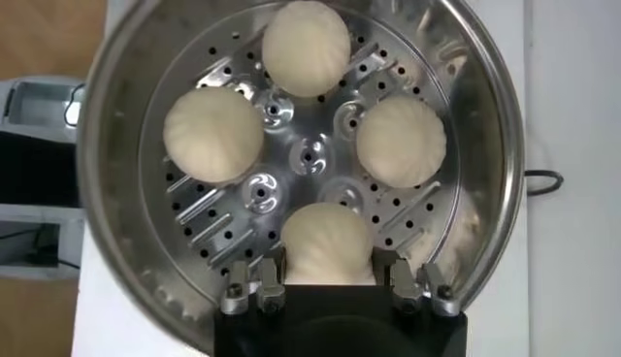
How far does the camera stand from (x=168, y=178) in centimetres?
26.6

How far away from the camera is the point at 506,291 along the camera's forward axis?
1.431 feet

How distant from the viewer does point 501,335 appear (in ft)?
1.413

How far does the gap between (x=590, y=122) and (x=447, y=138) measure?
349mm

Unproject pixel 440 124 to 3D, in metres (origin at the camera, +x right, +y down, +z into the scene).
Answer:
(0.100, -0.044, 0.251)

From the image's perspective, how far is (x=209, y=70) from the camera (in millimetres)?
275

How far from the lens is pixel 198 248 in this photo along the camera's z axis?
0.261 metres

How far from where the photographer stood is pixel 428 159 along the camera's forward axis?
0.245 meters

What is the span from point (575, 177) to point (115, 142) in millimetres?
575

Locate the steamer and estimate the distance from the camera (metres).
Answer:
(491, 146), 0.233 metres

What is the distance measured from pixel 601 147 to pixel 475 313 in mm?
310

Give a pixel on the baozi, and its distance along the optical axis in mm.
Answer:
[212, 134], 224 mm

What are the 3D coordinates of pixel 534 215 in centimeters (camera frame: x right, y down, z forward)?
(31.3, 5.1, 44.9)

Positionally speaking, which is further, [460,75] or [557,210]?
[557,210]

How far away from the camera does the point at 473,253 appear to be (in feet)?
0.736

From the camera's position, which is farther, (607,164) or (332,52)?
(607,164)

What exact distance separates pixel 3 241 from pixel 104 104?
946 mm

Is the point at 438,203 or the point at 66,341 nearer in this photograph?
the point at 438,203

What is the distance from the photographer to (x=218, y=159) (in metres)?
0.229
